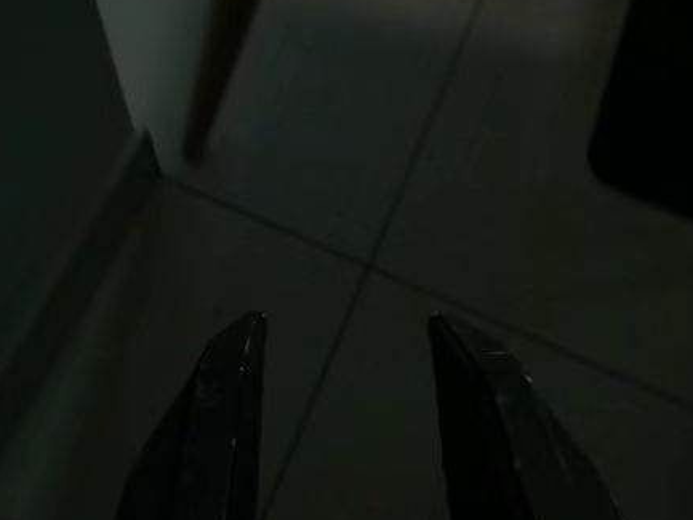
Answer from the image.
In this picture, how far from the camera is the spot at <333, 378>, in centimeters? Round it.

72cm.

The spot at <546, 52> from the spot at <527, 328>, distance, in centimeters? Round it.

39cm.

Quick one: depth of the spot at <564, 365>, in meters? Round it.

0.78m.

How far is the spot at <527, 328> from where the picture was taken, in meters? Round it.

0.78m.

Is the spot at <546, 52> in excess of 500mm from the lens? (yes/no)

Yes.

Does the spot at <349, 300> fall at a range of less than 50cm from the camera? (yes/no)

No.

